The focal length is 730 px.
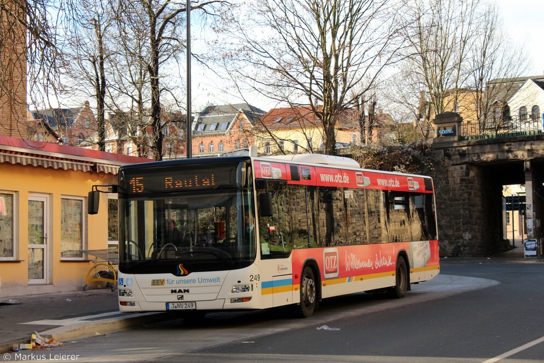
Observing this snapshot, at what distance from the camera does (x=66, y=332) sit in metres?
10.9

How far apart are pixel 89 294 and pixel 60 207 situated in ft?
8.06

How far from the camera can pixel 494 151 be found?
36719mm

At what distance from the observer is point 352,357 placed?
8.59 metres

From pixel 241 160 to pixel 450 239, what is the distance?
2834 cm

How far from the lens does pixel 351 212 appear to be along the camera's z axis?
49.9ft

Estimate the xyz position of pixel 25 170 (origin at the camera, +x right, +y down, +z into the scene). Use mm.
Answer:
(-5843, -258, 17328)

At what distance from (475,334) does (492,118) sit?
4729cm

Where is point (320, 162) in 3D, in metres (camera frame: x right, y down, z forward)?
(0.97, -0.37, 14.72)

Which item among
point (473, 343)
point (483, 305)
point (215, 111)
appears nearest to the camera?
point (473, 343)

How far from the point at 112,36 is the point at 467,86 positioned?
36.4 m

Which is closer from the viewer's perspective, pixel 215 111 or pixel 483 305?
pixel 483 305

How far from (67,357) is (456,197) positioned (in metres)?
31.5

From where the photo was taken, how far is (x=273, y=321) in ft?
42.9

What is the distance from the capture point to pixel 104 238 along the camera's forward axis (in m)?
20.2

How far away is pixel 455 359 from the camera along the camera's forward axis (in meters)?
8.26

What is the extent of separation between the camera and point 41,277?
711 inches

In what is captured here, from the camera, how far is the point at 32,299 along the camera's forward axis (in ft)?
54.2

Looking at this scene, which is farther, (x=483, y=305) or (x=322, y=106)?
(x=322, y=106)

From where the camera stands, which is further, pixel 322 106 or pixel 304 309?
pixel 322 106

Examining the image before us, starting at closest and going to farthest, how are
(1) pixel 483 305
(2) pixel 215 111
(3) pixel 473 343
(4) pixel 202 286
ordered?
1. (3) pixel 473 343
2. (4) pixel 202 286
3. (1) pixel 483 305
4. (2) pixel 215 111

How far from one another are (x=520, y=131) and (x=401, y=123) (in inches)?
512

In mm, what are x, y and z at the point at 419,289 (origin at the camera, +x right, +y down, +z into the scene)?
(4013, 2952, 19953)
